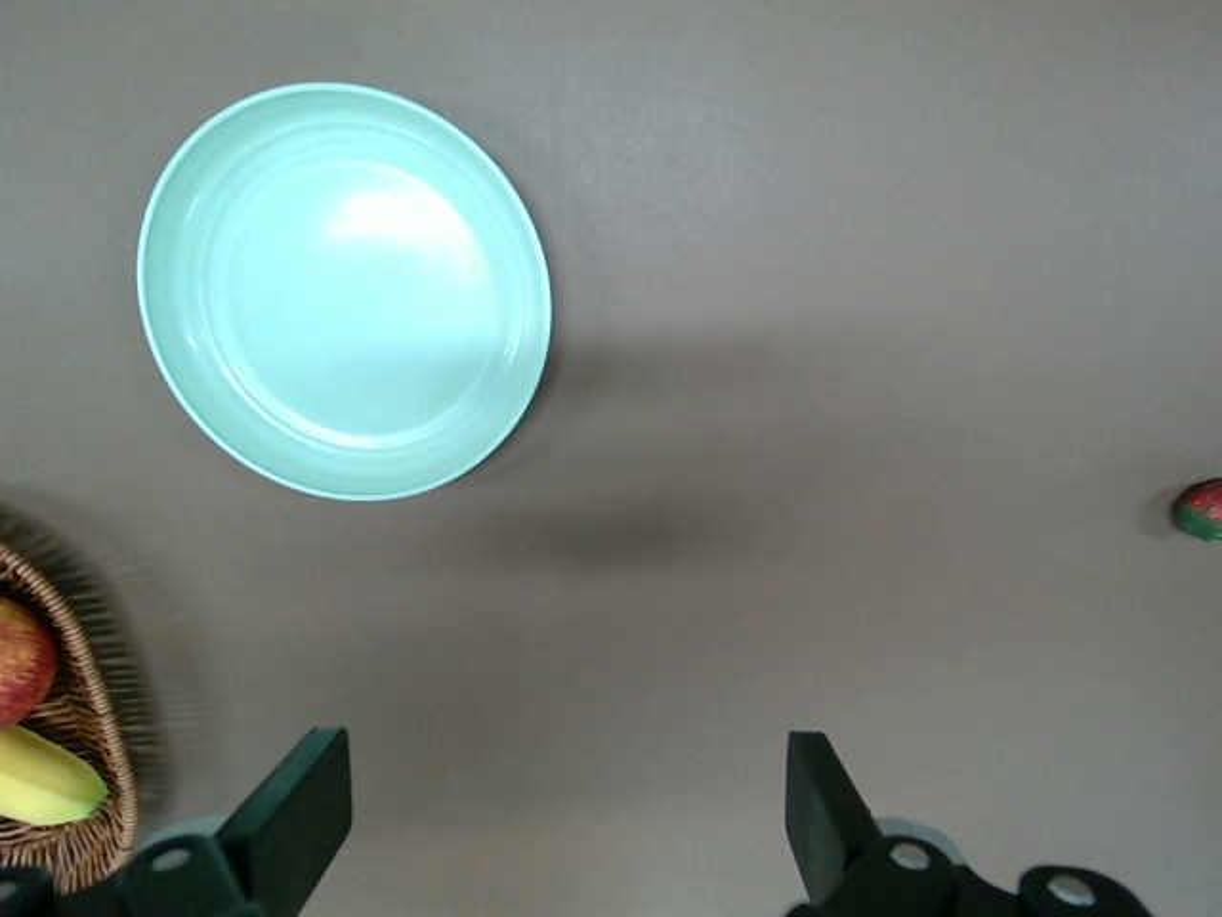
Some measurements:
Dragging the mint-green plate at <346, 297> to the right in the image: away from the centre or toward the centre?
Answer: toward the centre
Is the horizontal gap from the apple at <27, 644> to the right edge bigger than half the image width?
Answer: yes
